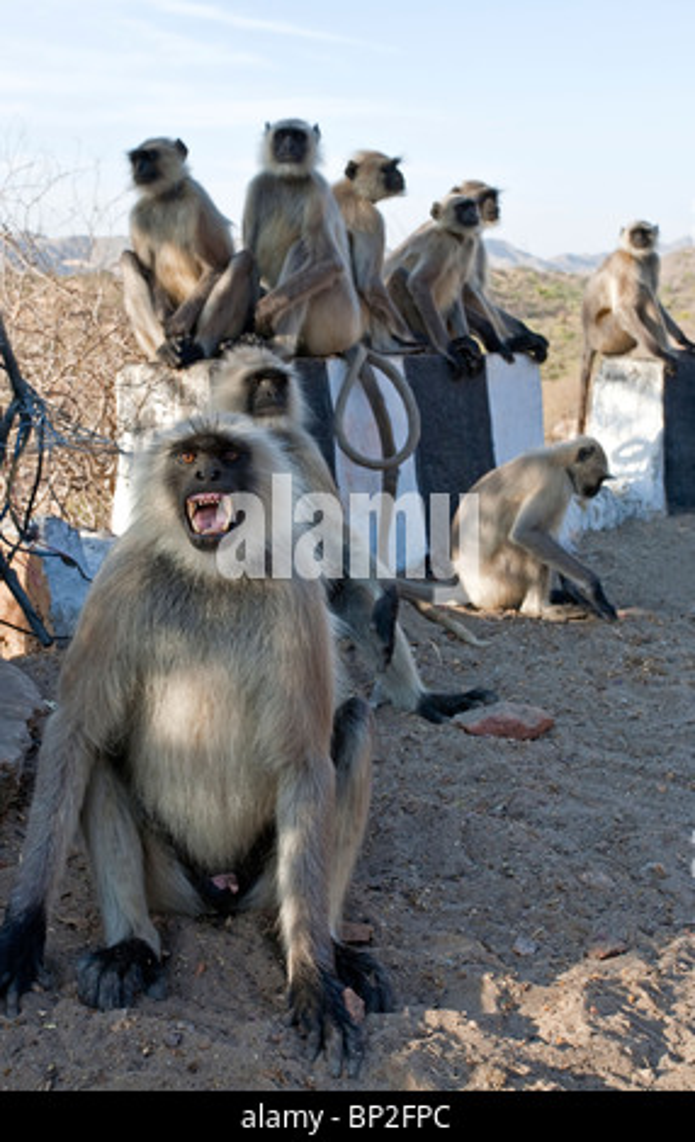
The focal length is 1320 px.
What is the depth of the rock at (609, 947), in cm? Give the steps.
Edge pixels: (585, 952), (627, 945)
Real size ≈ 8.9 cm
Size in the image = √((627 − 585)² + (952 − 945)²) = 43 px
Depth = focal length × real size / size in the image = 1320 × 8.9 / 43 = 273.2 cm
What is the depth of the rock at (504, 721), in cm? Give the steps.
Edge pixels: (456, 717), (553, 727)
Real size ≈ 31.2 cm
Size in the image = √((553 − 456)² + (727 − 717)²) = 98 px
Depth = focal length × real size / size in the image = 1320 × 31.2 / 98 = 420.2 cm
